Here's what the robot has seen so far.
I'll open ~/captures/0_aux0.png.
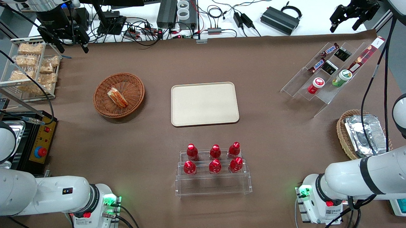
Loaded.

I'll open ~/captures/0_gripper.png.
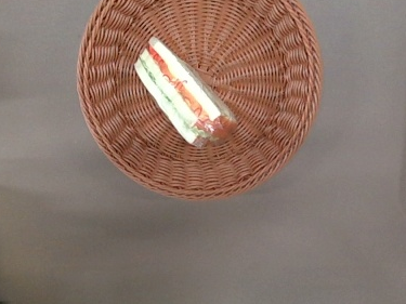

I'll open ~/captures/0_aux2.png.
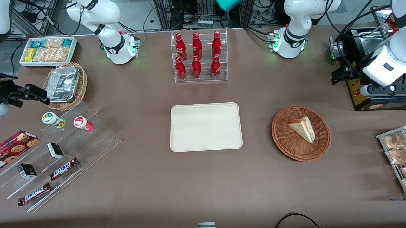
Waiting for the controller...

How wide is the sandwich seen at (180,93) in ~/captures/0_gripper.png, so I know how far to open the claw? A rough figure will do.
approx. 2 inches
